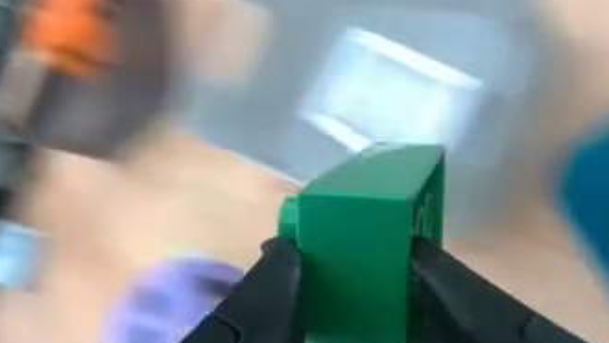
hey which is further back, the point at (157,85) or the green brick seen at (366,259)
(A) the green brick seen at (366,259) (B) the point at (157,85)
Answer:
(B)
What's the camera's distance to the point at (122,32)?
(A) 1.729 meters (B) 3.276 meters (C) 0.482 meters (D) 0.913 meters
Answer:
(C)
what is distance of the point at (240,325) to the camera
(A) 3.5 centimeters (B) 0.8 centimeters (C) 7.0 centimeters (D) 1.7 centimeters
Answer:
(C)
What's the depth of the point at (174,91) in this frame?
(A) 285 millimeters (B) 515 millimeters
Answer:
(B)
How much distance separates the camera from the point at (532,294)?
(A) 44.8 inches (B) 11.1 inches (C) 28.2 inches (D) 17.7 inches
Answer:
(B)
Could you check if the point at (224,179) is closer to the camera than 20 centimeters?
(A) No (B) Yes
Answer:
(A)
